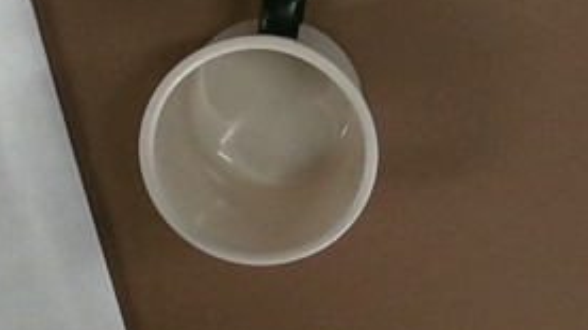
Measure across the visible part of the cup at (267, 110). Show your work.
True size ≈ 9.4 cm
Edges: (141, 161), (356, 75)
Apparent size = √((356 - 141)² + (161 - 75)²) = 232 px
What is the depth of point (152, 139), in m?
0.333
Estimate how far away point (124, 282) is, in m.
0.440
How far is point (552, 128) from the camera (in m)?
0.416
